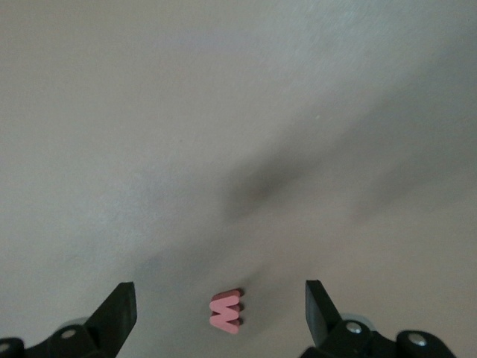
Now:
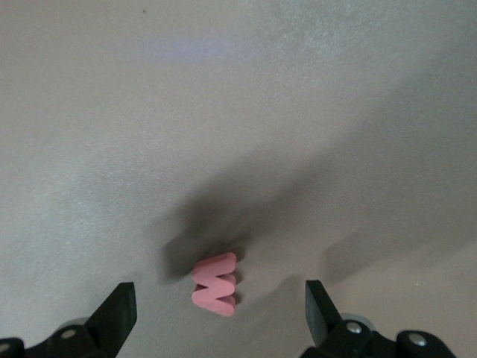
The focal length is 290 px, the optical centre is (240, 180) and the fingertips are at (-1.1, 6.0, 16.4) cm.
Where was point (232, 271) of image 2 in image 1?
[237, 303]
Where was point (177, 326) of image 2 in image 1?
[198, 339]
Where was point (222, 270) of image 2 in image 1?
[230, 302]
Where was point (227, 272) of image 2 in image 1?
[233, 304]
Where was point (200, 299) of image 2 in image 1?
[215, 321]
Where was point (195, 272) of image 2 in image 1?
[211, 304]
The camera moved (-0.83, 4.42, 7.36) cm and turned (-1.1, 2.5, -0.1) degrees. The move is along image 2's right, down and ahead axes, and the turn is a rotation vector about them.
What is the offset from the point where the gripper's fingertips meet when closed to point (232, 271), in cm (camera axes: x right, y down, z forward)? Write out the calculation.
Same point in image 1: (237, 303)
Lens distortion: small
Corrected for the turn = (237, 303) rotated by (1.1, -2.5, 0.1) degrees = (224, 297)
Disparity in y = 297 - 271 = 26 px
Pixels from centre = 297 - 180 = 117 px
Depth = (focal length · move down - pixels from centre · move ahead) / disparity = (290 · 4.42 - 117 · 7.36) / 26 = (1281.8 - 861.12) / 26 = 420.68 / 26 = 16.2 cm
Right of the camera = (x - centre x) · depth / focal length = (232 - 240) · 16.2 / 290 = -0.4 cm
Down from the camera = (y - centre y) · depth / focal length = (271 - 180) · 16.2 / 290 = 5.1 cm
From the fingertips = (right, down, depth) - fingertips = (-0.4, 5.1, 16.2) - (-1.1, 6.0, 16.4) = (0.7, -0.9, -0.2) cm
Is that point where the fingertips would close? yes
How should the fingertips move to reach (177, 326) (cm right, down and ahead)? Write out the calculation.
Same point in image 1: (198, 339)
Lens distortion: small
Corrected for the turn = (198, 339) rotated by (1.1, -2.5, 0.1) degrees = (185, 333)
Disparity in x = 185 - 177 = 8 px, too small to triangulate
Depth by eye ≈ 17.5 cm
Right of the camera = (x - centre x) · depth / focal length = (177 - 240) · 17.5 / 290 = -3.8 cm
Down from the camera = (y - centre y) · depth / focal length = (326 - 180) · 17.5 / 290 = 8.8 cm
From the fingertips = (right, down, depth) - fingertips = (-3.8, 8.8, 17.5) - (-1.1, 6.0, 16.4) = (-2.7, 2.8, 1.1) cm
Is that point where the fingertips would close? no
